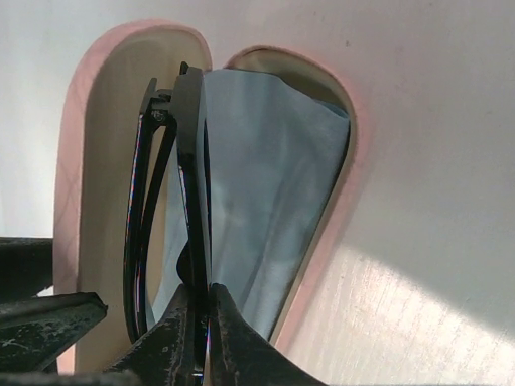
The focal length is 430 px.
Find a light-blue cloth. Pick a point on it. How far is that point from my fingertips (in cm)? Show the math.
Where the fingertips would meet: pixel (203, 292), depth ≈ 14.9 cm
Light-blue cloth: pixel (277, 131), depth ≈ 15.8 cm
Forward = object depth - fingertip depth = 15.8 - 14.9 = 0.9 cm
Right of the fingertips ≈ 2.7 cm
Down from the fingertips ≈ -5.7 cm
Total distance = √(forward² + right² + down²) = √(0.9² + 2.7² + (-5.7)²) = 6.4 cm
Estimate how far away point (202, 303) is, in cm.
12.1
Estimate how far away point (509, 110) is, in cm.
11.1
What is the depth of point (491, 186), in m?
0.12
